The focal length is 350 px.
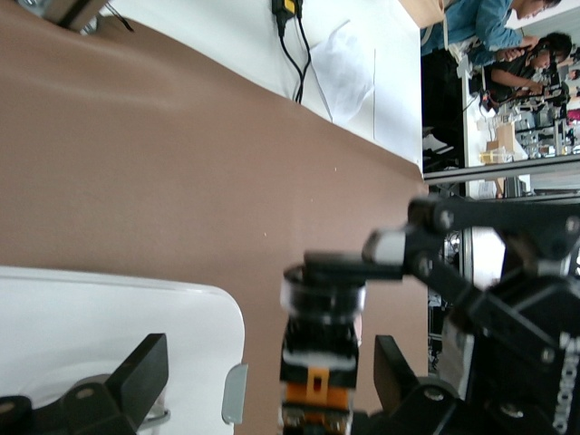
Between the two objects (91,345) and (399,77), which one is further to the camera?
(399,77)

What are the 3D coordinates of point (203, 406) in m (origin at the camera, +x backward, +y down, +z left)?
(-0.371, 0.197, 0.095)

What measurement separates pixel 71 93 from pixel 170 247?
0.233 m

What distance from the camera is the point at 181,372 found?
35.4 cm

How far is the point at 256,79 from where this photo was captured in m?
0.671

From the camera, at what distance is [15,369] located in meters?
0.255

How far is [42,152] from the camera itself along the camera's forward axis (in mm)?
399

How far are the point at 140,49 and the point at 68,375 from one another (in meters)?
0.422

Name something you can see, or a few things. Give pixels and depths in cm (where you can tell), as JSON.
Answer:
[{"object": "switch", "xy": [285, 9]}, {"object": "box", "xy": [99, 317], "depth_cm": 30.0}]

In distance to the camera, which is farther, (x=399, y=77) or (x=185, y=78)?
(x=399, y=77)

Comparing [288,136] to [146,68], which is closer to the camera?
[146,68]

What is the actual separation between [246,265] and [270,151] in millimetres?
225

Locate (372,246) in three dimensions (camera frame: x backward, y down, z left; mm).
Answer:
(-199, 14, -45)

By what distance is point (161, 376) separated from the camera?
14.6 centimetres

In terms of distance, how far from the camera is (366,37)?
1.030 meters

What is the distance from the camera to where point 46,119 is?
404mm

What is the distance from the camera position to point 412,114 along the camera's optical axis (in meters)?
1.279

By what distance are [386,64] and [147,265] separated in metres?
0.992
